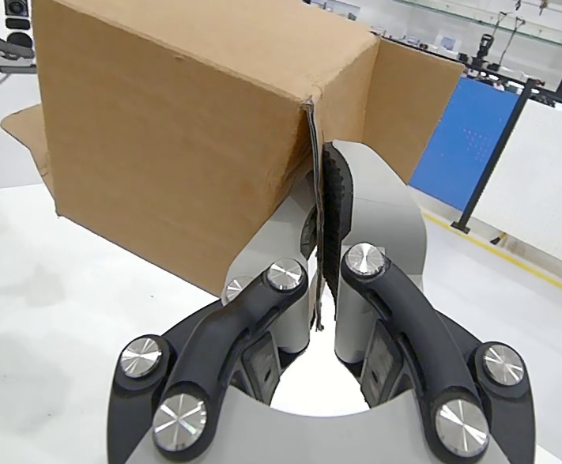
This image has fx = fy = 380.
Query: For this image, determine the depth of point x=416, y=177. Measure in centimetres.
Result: about 277.2 cm
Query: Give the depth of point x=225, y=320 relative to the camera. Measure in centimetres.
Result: about 8.0 cm
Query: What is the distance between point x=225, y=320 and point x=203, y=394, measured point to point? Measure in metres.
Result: about 0.014 m
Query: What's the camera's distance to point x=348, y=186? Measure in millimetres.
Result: about 94 mm
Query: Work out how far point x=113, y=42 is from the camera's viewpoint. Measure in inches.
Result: about 4.1 in
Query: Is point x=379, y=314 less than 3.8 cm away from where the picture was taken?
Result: no
